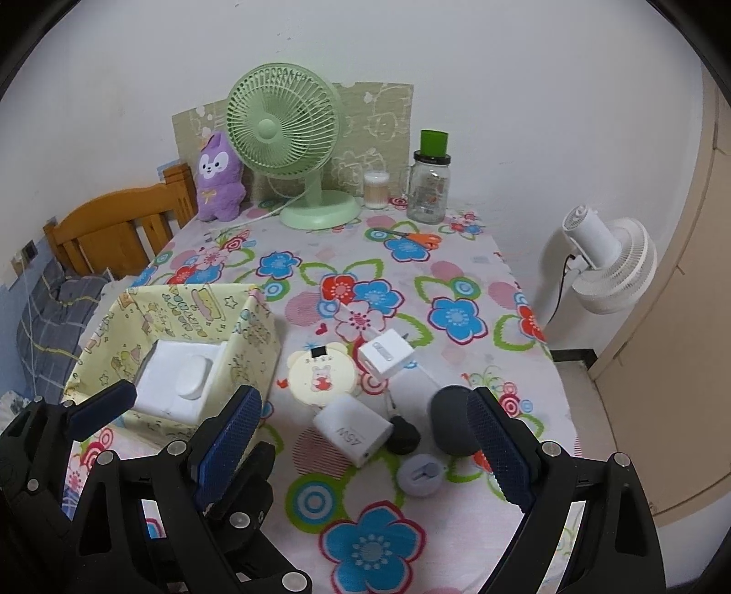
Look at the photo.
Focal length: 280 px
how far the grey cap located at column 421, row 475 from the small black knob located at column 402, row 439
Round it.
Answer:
4cm
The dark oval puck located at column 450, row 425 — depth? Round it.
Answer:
23cm
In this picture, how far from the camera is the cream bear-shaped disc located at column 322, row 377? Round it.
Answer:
28cm
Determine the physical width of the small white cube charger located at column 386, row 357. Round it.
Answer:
5cm
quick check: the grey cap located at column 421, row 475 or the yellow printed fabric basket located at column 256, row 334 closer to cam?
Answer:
the grey cap
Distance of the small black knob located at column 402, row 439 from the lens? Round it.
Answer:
24cm
